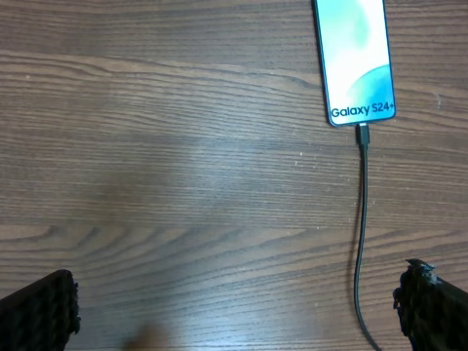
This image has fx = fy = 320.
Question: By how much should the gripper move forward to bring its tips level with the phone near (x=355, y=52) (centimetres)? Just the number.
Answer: 28.0

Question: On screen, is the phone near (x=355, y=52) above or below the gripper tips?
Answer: above

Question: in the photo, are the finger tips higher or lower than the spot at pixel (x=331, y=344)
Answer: higher

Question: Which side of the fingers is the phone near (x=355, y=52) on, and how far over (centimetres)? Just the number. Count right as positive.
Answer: +13.1

